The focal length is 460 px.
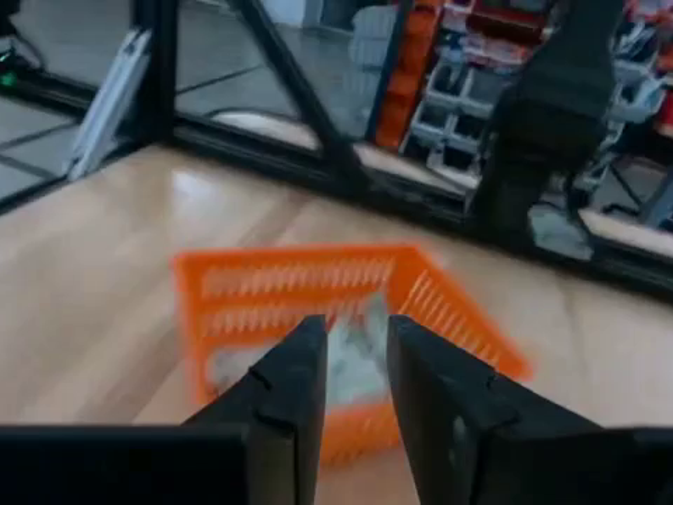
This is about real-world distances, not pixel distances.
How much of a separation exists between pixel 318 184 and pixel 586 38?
242 millimetres

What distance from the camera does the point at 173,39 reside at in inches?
16.62

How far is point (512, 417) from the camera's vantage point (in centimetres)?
6.1

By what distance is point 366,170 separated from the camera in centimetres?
43.6

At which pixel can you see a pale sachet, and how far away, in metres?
(354, 349), 0.246 metres

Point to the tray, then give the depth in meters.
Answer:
[279, 286], 0.260 meters

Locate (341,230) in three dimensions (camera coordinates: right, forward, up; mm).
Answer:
(4, 400, 19)

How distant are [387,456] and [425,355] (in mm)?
161

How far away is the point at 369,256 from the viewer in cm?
27.6

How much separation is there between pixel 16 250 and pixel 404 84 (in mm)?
2184

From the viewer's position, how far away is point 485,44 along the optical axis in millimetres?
1865

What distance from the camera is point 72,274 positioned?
278 millimetres

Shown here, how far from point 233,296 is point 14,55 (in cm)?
48.0

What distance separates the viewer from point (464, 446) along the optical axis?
66 millimetres

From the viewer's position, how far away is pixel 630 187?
303.5 centimetres

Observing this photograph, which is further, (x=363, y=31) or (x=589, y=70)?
(x=363, y=31)

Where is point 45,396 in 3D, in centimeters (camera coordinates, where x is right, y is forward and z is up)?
(-13.7, 20.5, -6.8)

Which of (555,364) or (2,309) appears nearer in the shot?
(2,309)

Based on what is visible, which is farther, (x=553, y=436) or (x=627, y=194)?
(x=627, y=194)
